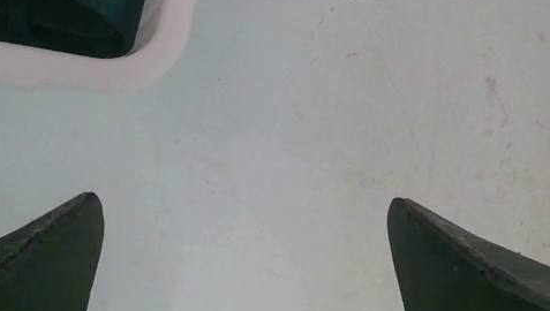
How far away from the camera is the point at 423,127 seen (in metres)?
0.388

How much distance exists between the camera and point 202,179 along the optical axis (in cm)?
33.3

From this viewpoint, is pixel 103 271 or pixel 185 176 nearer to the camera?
pixel 103 271

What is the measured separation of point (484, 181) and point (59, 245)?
0.356m

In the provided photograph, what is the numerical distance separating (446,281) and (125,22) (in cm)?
20.0

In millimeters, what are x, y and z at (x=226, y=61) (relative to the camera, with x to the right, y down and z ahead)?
(-35, -66, 349)

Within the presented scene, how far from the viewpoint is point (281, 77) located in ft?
1.177

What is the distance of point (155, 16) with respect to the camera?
0.234m

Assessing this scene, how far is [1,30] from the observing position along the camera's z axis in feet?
0.916

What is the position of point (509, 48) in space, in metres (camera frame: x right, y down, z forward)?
(0.194, -0.089, 0.421)

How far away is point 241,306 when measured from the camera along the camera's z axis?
13.01 inches

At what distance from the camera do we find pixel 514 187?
1.328 ft

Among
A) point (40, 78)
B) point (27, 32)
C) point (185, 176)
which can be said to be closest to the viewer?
point (40, 78)

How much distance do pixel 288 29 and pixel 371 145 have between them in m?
0.106

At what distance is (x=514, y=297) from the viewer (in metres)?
0.081

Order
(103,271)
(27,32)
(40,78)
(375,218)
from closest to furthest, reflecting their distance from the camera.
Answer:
(40,78) → (27,32) → (103,271) → (375,218)

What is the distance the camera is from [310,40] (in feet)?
1.211

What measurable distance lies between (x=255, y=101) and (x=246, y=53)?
3.6 centimetres

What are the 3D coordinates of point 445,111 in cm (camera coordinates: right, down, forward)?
(13.3, -3.5, 39.5)

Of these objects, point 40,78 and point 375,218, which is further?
point 375,218

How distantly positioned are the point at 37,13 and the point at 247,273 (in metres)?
0.207

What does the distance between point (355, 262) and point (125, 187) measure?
16.9cm
